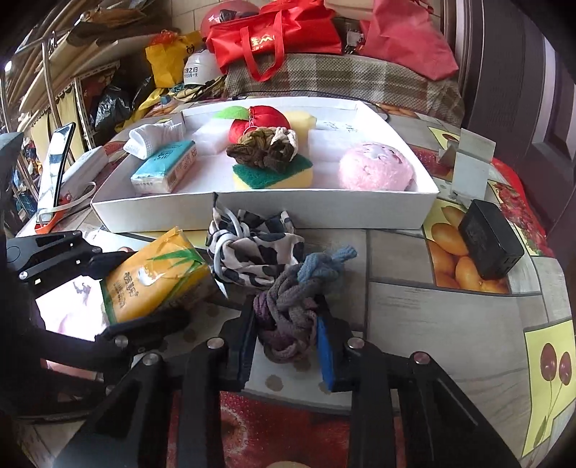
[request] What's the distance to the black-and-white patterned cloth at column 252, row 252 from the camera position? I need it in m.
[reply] Roughly 0.117 meters from the viewpoint.
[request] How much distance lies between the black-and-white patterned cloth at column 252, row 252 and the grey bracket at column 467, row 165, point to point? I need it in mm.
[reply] Approximately 262 millimeters.
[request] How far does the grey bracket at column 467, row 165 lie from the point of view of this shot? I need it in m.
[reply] Approximately 0.185 meters.
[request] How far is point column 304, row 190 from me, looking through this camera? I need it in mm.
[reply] Roughly 136 millimeters.
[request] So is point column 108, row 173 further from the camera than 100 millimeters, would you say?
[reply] yes
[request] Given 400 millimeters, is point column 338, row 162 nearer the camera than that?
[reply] yes
